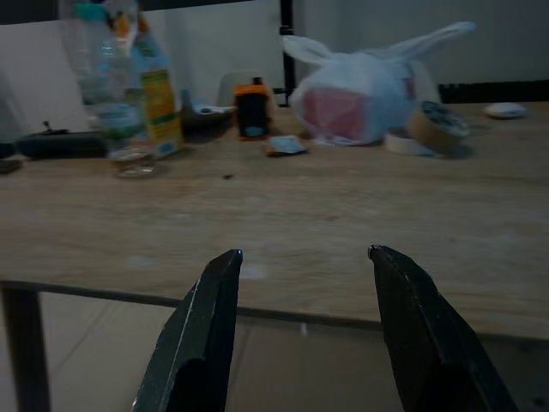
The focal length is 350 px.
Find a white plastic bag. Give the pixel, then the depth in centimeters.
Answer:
(364, 86), 52.2 centimeters

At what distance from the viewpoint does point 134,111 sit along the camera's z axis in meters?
0.467

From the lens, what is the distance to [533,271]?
258mm

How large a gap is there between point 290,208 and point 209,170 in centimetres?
17.0

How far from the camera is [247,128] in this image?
605 mm

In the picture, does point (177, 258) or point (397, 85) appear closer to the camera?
point (177, 258)

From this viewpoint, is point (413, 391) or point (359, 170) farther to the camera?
point (359, 170)

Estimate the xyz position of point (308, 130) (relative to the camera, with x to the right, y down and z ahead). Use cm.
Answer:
(5.8, -11.9, 59.5)

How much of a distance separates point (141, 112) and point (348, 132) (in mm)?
305

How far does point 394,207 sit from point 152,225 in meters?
0.251

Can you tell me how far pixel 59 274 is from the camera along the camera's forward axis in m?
0.296

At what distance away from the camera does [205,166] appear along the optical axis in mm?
510

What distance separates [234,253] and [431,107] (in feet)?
1.568

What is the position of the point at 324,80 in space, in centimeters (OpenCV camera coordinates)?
(7.9, -19.0, 55.2)

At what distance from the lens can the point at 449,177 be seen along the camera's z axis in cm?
42.0

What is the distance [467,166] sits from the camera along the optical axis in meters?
0.446

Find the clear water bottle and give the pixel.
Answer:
(110,95)

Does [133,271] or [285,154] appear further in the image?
[285,154]

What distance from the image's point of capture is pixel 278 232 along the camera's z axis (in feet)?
1.092
